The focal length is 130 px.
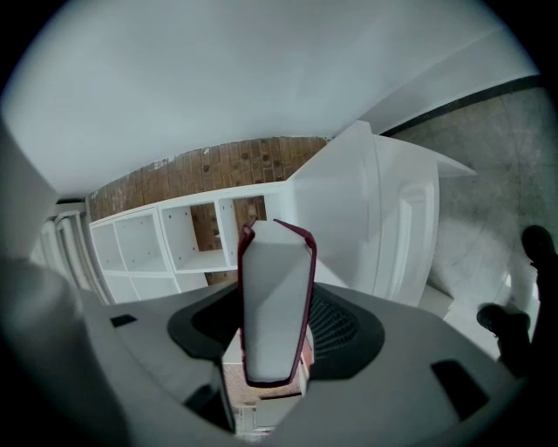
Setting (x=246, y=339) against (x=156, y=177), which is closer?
(x=246, y=339)

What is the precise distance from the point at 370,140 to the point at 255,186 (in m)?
0.388

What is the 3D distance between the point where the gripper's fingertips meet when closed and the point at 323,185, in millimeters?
153

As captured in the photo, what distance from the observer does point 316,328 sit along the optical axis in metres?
0.074

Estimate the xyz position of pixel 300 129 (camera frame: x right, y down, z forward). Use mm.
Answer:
(129, -506, 644)

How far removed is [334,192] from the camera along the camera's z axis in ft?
0.523

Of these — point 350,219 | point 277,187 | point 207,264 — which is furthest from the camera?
point 207,264

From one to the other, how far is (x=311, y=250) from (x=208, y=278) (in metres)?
0.943

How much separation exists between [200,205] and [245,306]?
2.621 ft

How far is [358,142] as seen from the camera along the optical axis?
9.9 centimetres

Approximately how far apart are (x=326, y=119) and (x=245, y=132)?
41.7 cm

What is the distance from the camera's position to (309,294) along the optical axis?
0.258 ft

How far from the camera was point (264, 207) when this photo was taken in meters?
0.767

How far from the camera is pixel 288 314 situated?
0.255 ft

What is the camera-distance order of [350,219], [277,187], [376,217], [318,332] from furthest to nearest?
[277,187], [350,219], [376,217], [318,332]

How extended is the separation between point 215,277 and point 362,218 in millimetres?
925

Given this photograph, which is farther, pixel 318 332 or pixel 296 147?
pixel 296 147

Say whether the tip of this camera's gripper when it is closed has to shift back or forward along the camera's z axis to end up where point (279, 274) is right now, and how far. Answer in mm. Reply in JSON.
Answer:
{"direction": "back", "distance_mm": 29}

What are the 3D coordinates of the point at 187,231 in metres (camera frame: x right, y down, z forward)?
(-0.453, 0.055, 0.598)

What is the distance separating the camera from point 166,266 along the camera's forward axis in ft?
1.473

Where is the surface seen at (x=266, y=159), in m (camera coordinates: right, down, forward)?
(-0.063, -0.360, 0.729)

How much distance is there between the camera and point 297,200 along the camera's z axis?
33.8 centimetres

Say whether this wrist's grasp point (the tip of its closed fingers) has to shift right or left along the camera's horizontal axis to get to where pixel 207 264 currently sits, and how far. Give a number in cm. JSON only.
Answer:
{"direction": "left", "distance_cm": 28.8}

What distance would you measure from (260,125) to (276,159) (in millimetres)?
218

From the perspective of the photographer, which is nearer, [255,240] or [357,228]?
[255,240]

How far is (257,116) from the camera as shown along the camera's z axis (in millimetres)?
490

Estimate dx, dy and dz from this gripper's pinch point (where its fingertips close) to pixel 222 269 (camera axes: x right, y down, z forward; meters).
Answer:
(-0.204, 0.135, 0.370)
